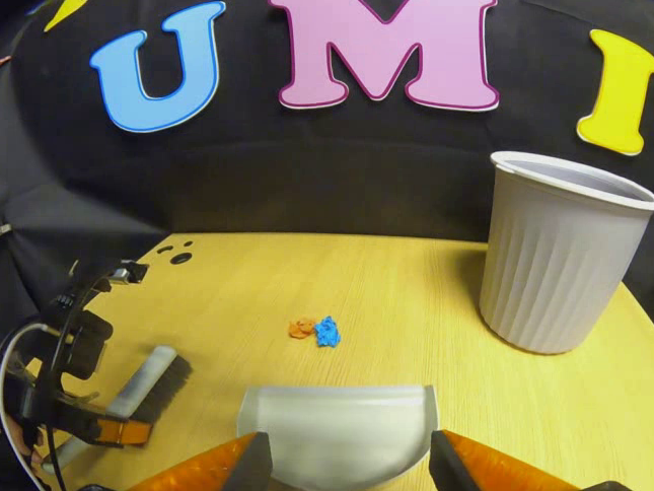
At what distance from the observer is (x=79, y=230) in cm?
82.2

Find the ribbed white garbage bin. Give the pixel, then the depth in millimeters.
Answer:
[557, 255], 285 millimeters

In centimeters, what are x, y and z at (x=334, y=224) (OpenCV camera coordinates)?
(1.6, -5.4, 73.2)

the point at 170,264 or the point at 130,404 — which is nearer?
the point at 130,404

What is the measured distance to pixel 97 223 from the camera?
2.722 feet

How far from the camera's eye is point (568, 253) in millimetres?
274

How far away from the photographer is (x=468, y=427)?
267mm

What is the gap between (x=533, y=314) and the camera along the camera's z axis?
1.079 feet

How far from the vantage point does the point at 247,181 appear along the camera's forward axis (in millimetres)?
710

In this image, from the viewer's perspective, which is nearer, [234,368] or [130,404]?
[130,404]

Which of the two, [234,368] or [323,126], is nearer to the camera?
[234,368]

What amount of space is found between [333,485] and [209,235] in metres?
0.780

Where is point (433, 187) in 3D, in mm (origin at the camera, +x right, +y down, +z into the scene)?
(212, -140, 629)

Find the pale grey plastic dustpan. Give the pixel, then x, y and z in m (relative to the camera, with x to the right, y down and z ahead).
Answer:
(336, 432), at (0.006, 0.216, 0.282)

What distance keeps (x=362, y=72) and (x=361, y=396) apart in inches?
22.93

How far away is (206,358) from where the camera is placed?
1.359ft

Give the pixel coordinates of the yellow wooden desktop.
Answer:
(410,280)

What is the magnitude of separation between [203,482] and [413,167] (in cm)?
63.7

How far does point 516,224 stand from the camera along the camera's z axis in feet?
1.062

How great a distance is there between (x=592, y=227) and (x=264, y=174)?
2.029ft
